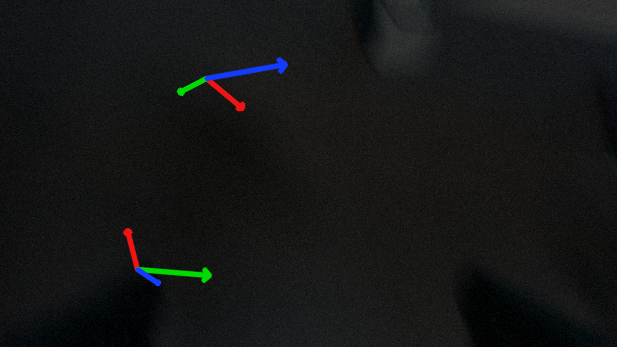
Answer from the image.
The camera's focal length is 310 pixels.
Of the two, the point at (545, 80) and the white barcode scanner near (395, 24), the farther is the point at (545, 80).
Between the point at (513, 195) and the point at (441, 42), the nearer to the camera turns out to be the point at (513, 195).
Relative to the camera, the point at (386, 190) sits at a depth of 15.0 inches.
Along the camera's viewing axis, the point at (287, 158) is 14.2 inches out.
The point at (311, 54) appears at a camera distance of 16.9 inches.
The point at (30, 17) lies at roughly 13.1 inches from the camera.
